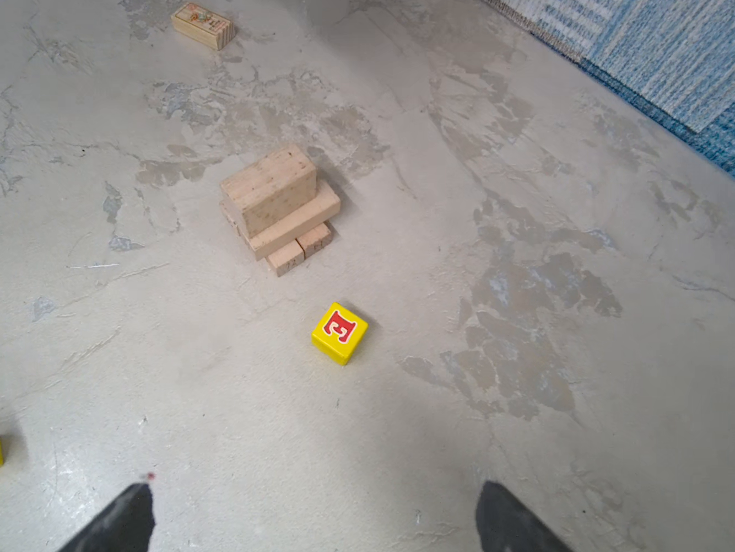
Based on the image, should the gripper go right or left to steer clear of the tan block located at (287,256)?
Right.

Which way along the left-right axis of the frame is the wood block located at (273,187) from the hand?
Left.

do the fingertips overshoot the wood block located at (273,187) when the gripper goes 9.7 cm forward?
No.

